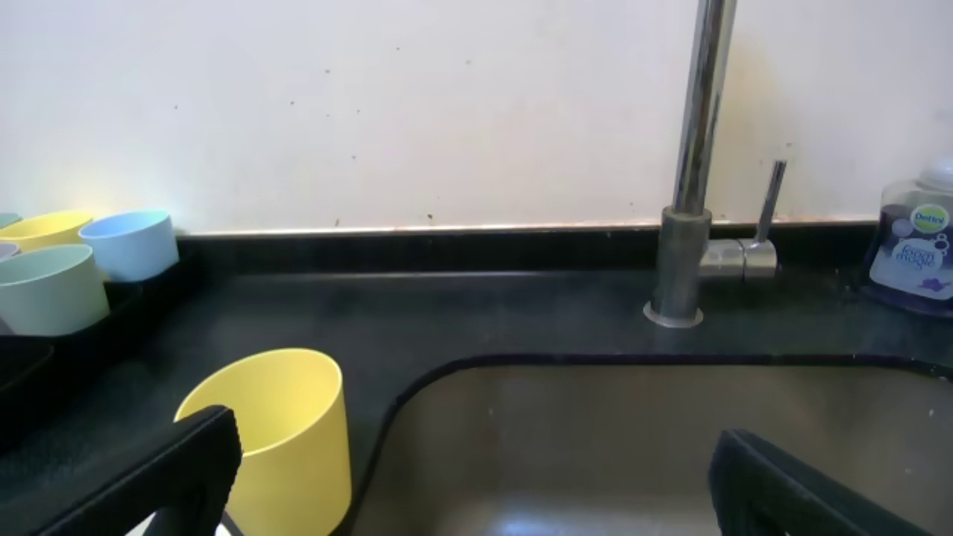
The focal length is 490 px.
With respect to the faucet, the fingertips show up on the left side of the frame.
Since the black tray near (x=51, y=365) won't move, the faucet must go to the left in the image to meet it.
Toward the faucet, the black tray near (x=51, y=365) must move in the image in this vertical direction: up.
